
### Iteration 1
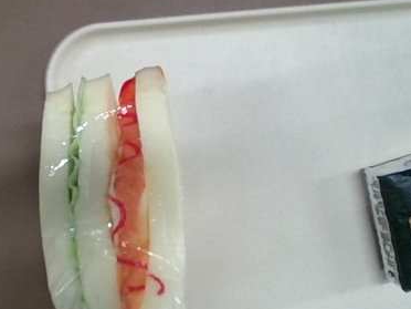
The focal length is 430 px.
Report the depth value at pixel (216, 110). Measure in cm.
25.8
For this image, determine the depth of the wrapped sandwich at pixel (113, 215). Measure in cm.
11.3
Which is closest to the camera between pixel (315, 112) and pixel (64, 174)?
pixel (64, 174)
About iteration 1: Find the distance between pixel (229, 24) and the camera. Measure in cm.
25.4
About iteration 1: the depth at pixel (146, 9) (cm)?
24.8

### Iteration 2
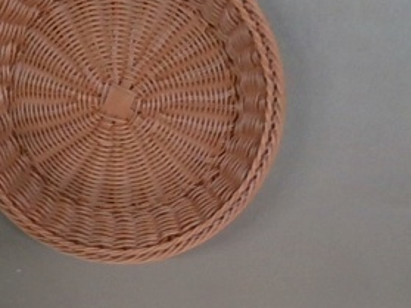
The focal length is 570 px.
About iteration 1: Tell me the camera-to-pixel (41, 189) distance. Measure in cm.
11.5
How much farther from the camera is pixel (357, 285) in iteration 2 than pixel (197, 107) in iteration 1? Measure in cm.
34.5
